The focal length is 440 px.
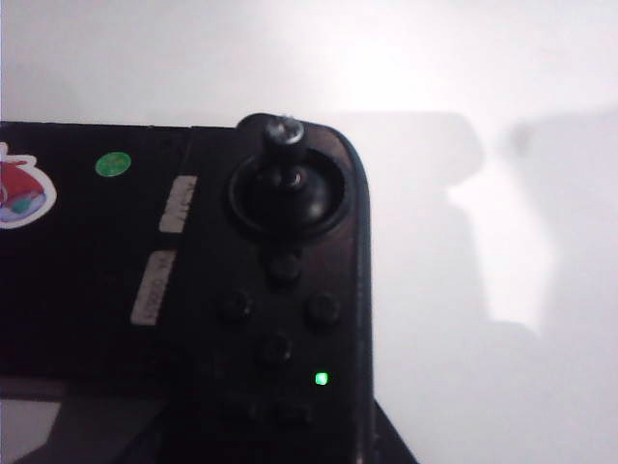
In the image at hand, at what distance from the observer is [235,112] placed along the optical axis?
0.581 feet

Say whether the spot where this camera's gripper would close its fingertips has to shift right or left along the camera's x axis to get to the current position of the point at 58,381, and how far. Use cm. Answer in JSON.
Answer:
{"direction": "left", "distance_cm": 4.6}

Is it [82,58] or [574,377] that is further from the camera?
[82,58]

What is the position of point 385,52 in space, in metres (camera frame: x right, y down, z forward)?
(0.031, -0.078, 0.195)

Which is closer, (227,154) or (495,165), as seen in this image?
(227,154)

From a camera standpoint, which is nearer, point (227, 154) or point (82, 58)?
point (227, 154)

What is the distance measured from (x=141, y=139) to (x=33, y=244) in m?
0.041

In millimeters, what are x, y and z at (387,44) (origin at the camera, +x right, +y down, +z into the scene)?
(33, -83, 197)

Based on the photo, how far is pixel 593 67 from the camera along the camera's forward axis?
0.609 ft

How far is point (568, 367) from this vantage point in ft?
0.399

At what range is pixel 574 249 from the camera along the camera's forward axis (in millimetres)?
140

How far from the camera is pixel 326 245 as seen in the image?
0.097 m

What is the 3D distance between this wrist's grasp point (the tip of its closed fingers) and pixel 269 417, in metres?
0.019

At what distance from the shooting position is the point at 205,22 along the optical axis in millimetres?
209

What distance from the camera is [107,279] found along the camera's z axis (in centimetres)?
10.6

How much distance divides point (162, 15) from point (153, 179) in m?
0.130

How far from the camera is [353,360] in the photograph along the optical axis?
0.083 meters

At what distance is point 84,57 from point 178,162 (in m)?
0.112

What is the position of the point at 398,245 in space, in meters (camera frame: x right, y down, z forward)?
(0.027, 0.005, 0.143)

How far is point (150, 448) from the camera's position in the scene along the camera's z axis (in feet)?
0.259

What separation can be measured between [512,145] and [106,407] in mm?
158

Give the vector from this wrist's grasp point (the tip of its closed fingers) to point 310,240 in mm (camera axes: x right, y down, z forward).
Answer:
(8, -35, 2)

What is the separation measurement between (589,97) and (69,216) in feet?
0.627

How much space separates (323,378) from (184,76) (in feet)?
0.504

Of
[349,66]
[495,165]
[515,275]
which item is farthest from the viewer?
[349,66]

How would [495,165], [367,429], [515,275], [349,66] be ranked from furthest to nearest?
1. [349,66]
2. [495,165]
3. [515,275]
4. [367,429]

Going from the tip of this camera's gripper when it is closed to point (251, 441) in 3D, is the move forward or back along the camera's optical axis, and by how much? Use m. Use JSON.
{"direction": "back", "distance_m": 0.020}
